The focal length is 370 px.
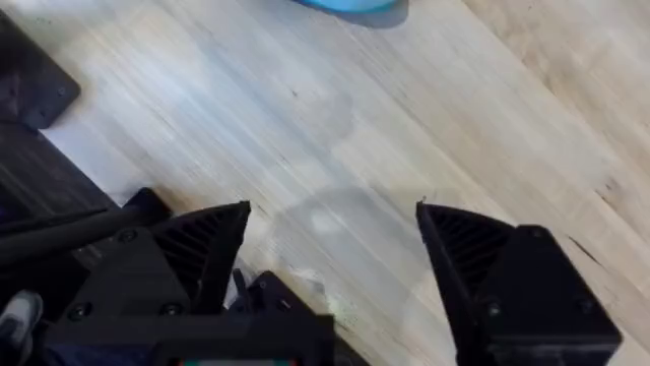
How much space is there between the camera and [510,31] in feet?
1.414

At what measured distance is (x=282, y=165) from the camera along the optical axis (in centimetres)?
43.6

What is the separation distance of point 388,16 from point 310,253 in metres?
0.291

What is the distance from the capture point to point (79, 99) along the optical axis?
0.433 metres

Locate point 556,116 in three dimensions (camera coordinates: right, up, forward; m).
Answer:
(0.265, 0.071, 0.435)

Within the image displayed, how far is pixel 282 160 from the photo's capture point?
0.436 m

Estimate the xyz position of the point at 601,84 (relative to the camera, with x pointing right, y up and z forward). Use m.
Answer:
(0.318, 0.108, 0.433)

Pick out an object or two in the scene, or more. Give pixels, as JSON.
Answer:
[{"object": "bag", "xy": [349, 4]}]

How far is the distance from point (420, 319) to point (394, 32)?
0.341 meters

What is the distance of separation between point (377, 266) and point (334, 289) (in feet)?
0.188

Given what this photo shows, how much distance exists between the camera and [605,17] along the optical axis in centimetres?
43.1

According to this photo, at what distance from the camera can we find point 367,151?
43.6cm

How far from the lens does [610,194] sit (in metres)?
0.438

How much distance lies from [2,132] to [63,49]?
1.206 meters

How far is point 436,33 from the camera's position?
0.431 meters
